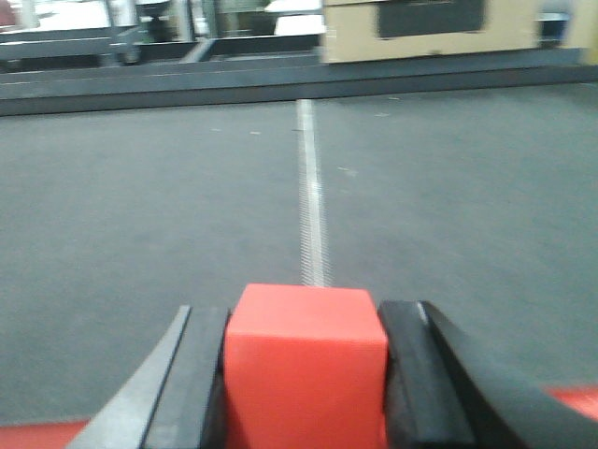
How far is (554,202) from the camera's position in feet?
2.066

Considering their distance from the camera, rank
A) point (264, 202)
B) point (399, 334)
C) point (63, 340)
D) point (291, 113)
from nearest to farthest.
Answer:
point (399, 334), point (63, 340), point (264, 202), point (291, 113)

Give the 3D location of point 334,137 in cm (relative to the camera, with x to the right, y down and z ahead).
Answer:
(6.7, -13.5, 86.6)

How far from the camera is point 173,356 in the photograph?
9.0 centimetres

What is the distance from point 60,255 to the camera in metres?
0.588

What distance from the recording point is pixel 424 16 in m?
1.024

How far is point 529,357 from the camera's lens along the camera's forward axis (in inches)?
16.37

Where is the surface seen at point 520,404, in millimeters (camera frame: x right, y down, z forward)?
(35, 30, 72)

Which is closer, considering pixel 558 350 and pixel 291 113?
pixel 558 350

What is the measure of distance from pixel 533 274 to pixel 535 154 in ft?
1.052

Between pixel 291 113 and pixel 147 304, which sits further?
pixel 291 113

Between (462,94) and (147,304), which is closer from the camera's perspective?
(147,304)

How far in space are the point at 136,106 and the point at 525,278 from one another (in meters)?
0.912

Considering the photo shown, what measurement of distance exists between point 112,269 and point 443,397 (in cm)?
53.9

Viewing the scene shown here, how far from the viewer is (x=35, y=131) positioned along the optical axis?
982 mm

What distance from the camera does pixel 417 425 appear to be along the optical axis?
7.5 centimetres

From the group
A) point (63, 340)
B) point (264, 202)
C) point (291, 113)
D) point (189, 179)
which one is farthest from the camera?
point (291, 113)

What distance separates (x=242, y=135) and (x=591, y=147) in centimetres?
60.9

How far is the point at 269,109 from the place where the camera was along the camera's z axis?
40.03 inches

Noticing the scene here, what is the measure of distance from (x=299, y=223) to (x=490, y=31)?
723 millimetres

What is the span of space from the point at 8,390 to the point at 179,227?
0.273m

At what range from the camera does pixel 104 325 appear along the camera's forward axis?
0.477 meters

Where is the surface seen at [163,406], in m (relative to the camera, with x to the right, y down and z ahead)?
(-0.023, 0.033, 0.078)
